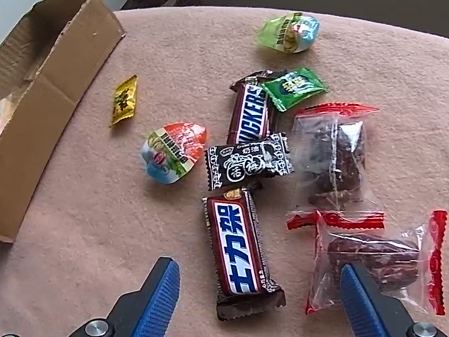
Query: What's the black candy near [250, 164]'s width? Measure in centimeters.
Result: 2.1 cm
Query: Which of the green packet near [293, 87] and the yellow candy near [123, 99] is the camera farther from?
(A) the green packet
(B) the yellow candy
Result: B
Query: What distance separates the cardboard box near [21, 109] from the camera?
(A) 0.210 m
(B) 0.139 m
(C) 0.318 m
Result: A
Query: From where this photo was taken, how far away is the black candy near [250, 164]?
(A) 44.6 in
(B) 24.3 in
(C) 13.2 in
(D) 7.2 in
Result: D
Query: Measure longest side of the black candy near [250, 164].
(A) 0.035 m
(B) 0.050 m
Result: B
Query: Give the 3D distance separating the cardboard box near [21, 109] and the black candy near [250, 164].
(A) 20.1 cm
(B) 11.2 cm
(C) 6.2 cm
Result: A
